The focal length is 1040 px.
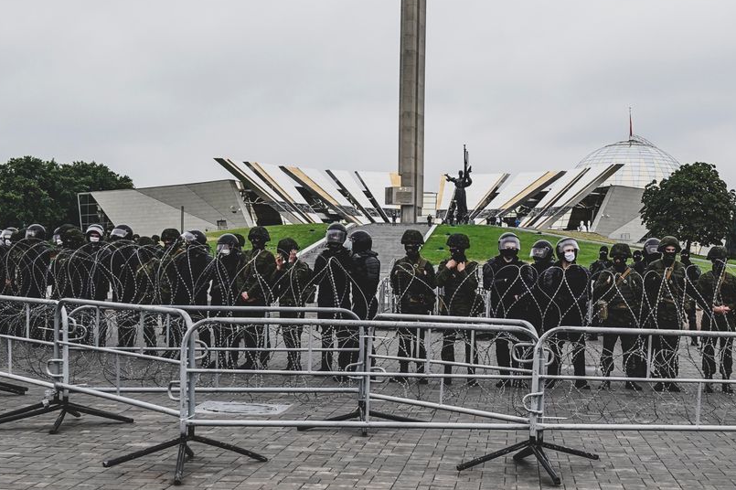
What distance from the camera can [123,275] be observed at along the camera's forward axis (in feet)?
52.9

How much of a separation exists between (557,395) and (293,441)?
2612mm

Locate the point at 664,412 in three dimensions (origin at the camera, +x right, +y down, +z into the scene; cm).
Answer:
(293, 166, 993)

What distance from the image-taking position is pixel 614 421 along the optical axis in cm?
960

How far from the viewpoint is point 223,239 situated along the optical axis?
50.5 feet

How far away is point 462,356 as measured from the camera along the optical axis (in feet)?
35.3

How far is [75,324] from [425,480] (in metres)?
4.35

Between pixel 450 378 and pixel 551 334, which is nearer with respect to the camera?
pixel 551 334

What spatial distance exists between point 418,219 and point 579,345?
51.6m

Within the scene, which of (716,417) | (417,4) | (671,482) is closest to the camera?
(671,482)

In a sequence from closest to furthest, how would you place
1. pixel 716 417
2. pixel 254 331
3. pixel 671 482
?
pixel 671 482, pixel 716 417, pixel 254 331

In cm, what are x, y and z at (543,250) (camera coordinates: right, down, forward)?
(237, 8, 1385)

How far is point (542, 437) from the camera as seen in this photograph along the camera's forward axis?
349 inches

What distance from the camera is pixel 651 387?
9.68 metres

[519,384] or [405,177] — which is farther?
[405,177]

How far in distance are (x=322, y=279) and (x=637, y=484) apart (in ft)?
22.2

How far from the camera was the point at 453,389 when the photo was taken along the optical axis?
33.4ft

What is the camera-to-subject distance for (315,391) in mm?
9940

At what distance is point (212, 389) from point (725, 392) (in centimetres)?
469

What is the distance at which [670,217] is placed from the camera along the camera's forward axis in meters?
72.3

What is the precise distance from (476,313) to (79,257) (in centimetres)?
593

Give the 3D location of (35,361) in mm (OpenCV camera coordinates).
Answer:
(-3475, 1273, 11783)

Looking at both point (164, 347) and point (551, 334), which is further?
point (164, 347)
